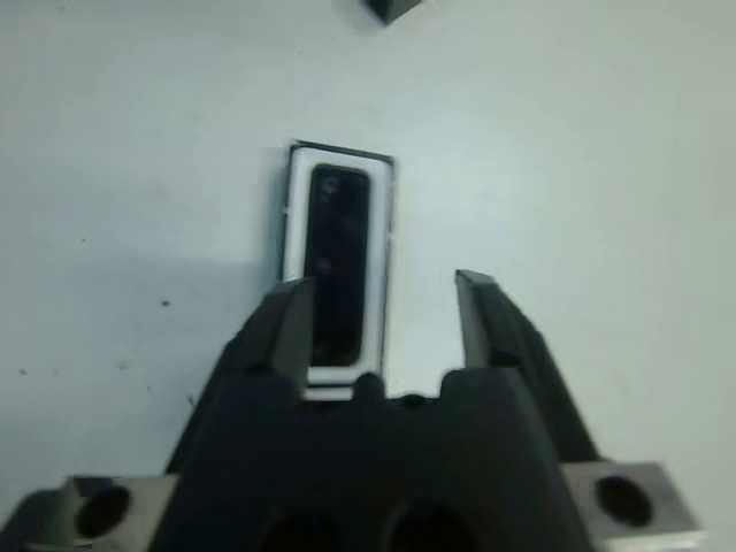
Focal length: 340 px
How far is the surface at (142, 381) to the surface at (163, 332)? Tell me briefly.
Straight line: 0.8 inches.
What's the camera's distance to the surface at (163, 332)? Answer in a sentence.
I'd say 5.7 inches.
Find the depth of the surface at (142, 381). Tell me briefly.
About 5.6 inches.
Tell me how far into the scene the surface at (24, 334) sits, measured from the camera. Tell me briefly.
About 5.2 inches.
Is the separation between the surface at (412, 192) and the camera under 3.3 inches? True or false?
false
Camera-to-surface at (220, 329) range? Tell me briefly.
6.0 inches or so.
